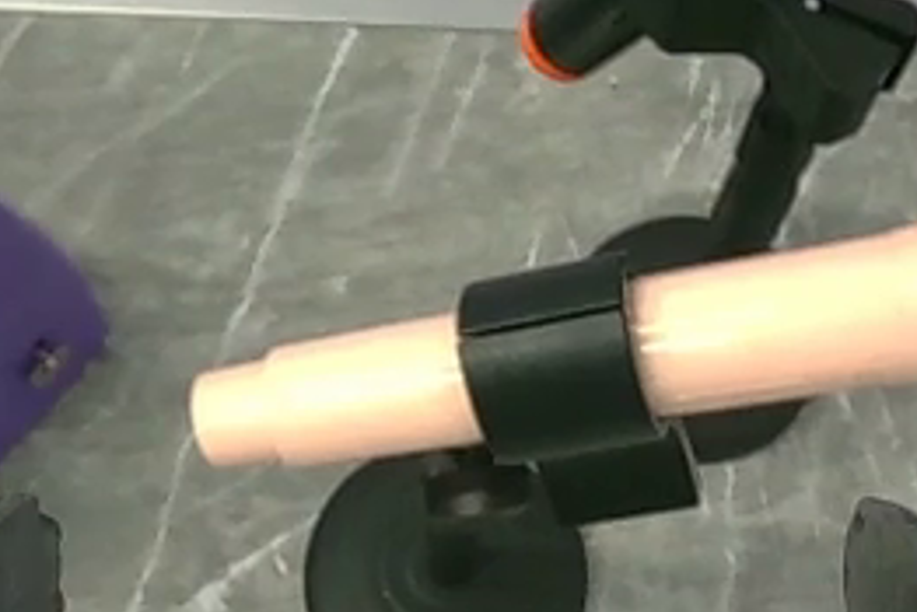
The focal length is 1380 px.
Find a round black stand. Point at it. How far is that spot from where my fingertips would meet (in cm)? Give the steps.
Where the fingertips would meet: at (449, 524), depth ≈ 14.9 cm
Round black stand: at (446, 585), depth ≈ 52.3 cm
Forward = object depth - fingertip depth = 52.3 - 14.9 = 37.4 cm
Right of the fingertips ≈ -1.5 cm
Down from the fingertips ≈ 7.0 cm
Straight-line distance = √(forward² + right² + down²) = √(37.4² + (-1.5)² + 7.0²) = 38.1 cm
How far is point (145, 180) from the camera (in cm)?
60.2
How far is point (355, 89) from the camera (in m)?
0.627
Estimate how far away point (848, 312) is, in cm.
30.2
